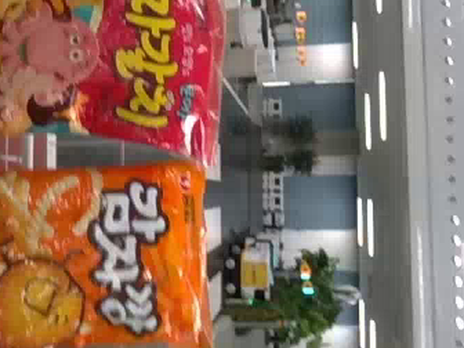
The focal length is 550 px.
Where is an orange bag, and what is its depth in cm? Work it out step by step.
Position in the image: (73, 257)
Endpoints: (76, 347), (80, 169)
Size in the image = √((80 - 76)² + (347 - 169)²) = 178 px
Physical size ≈ 14.0 cm
Distance from the camera = focal length × physical size / size in the image = 550 × 14.0 / 178 = 43.3 cm
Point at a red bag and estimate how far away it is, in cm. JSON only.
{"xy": [108, 58], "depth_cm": 43.0}
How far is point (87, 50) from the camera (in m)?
0.42
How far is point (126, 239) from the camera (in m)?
0.43
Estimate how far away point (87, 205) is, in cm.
42.6
